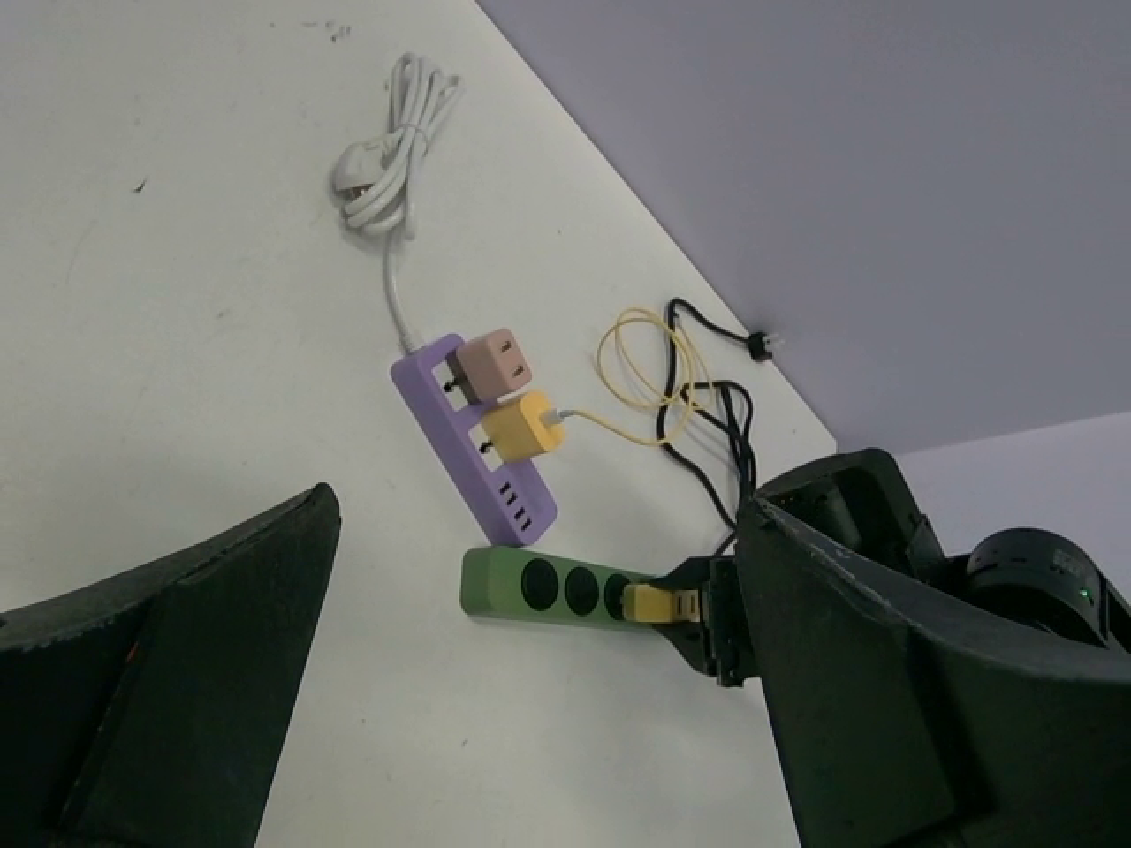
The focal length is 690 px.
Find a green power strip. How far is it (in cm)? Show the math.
Position in the image: (513, 583)
Opposite edges: (552, 622), (559, 557)
Size in pixels = √((559 - 552)² + (622 - 557)²) = 65 px
Actual size ≈ 4.7 cm
Distance = focal length × actual size / size in pixels = 690 × 4.7 / 65 = 49.9 cm
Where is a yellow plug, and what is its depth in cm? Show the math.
Position in the image: (523, 428)
Opposite edges: (510, 402), (537, 454)
Size in pixels = √((537 - 510)² + (454 - 402)²) = 59 px
Actual size ≈ 4.0 cm
Distance = focal length × actual size / size in pixels = 690 × 4.0 / 59 = 46.8 cm
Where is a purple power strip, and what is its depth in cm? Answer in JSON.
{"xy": [513, 504], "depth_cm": 49.4}
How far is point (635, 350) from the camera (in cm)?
70.3
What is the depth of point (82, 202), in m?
0.356
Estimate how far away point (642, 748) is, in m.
0.580
